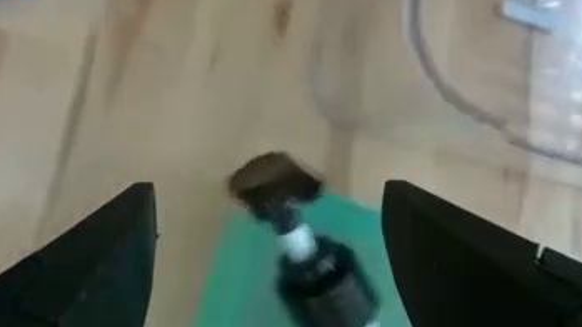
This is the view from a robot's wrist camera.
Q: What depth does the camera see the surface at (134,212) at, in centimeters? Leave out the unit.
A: 8.7
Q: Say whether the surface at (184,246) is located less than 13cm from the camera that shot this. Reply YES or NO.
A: NO
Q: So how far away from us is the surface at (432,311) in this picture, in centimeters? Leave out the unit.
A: 9.3
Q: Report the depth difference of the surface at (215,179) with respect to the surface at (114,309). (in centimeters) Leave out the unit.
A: 17.1
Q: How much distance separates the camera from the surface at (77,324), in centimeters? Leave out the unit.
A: 6.2
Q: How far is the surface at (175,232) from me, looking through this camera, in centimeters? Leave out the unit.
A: 23.9
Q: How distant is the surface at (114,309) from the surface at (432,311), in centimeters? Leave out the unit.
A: 5.1
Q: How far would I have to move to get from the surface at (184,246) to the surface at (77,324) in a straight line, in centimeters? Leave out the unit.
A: 18.1
